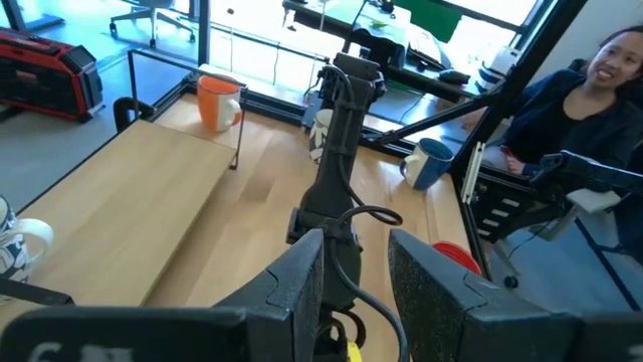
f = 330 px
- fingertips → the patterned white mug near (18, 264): 38.3 centimeters
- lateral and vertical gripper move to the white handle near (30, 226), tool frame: left 28.9 centimeters, down 8.6 centimeters
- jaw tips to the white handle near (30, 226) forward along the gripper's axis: 17.5 centimeters
